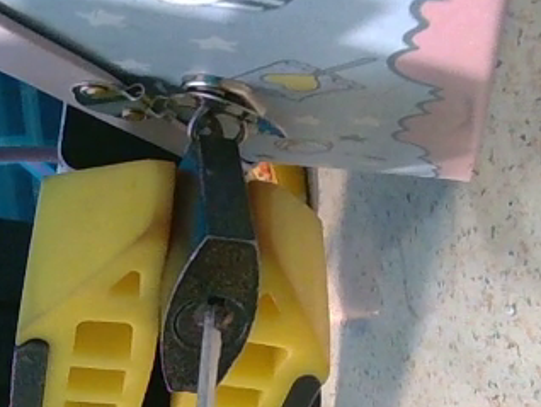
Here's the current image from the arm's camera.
I want to know how far the surface at 164,92 is from the camera.
a: 25.6 cm
b: 55.2 cm
c: 11.8 cm
d: 119.4 cm
Answer:
c
distance camera the surface at 262,252
a: 24.9 cm
b: 11.4 cm
c: 54.5 cm
d: 5.2 cm
Answer:
b
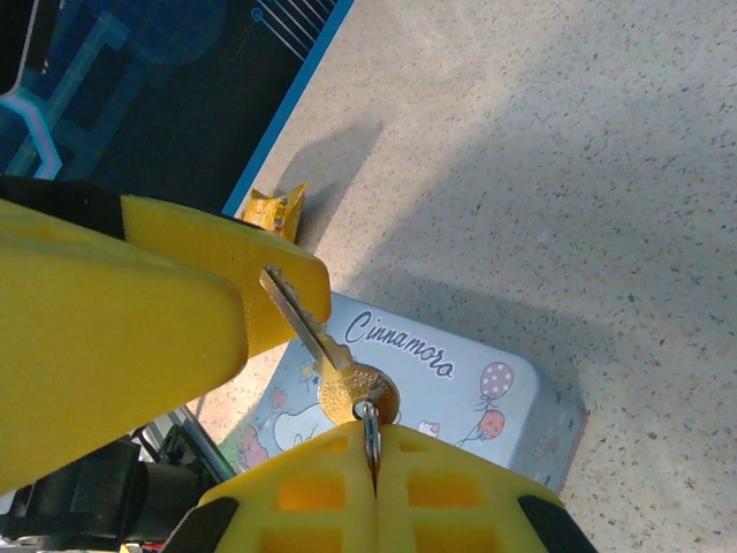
I want to know how far the surface at 282,472 is from the camera.
a: 10.0 cm
b: 7.1 cm
Answer:
b
distance camera the surface at 683,345
a: 22.7 cm
b: 38.6 cm
c: 65.8 cm
Answer:
a
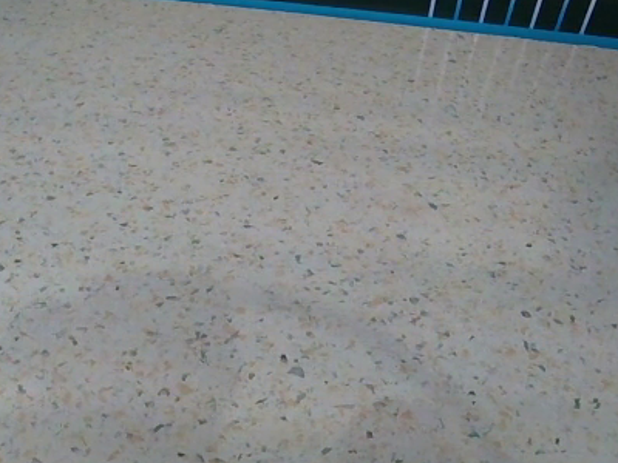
I want to know how far the surface at 187,284 is from the camera.
a: 37.3 cm
b: 22.5 cm
Answer:
b
distance camera the surface at 183,428
a: 11.7 cm
b: 18.1 cm
c: 42.9 cm
d: 27.9 cm
Answer:
b
